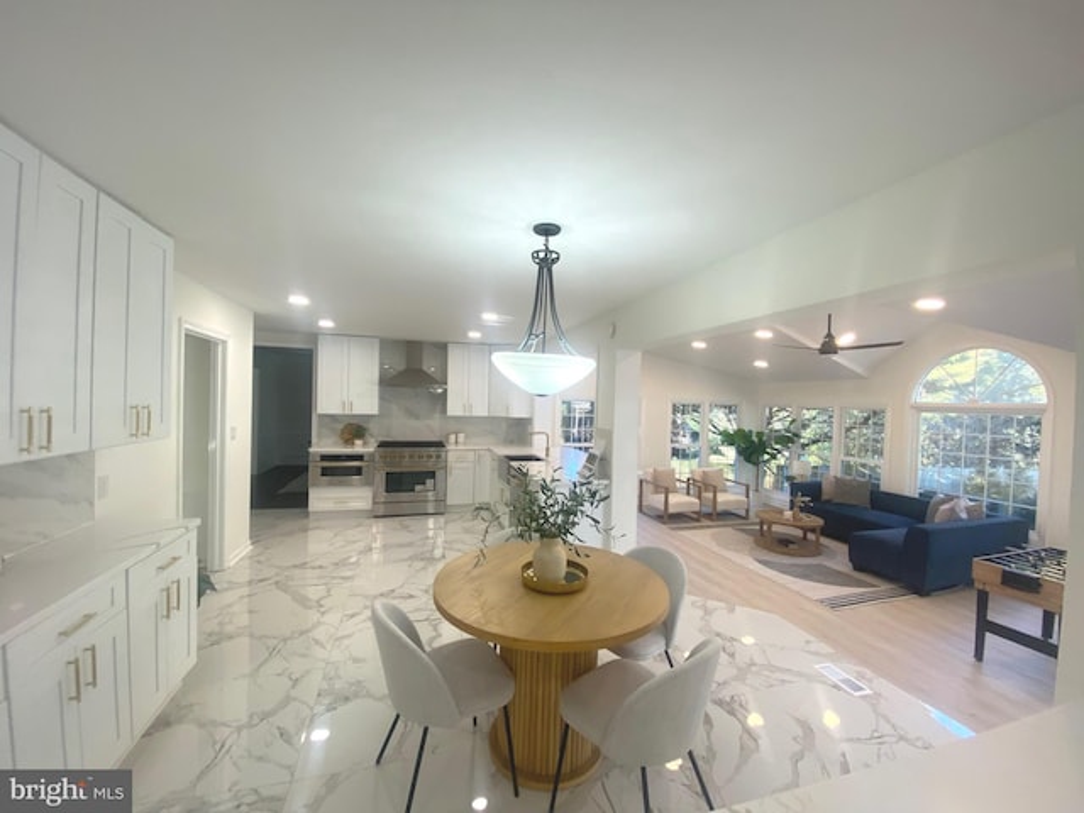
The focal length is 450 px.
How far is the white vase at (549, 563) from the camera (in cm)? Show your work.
Endpoints: (549, 537), (549, 582)
Actual size: about 20.3 cm
Size in the image = 582 - 537 = 45 px
Distance from the camera = focal length * actual size / size in the image = 450 * 20.3 / 45 = 203.0 cm
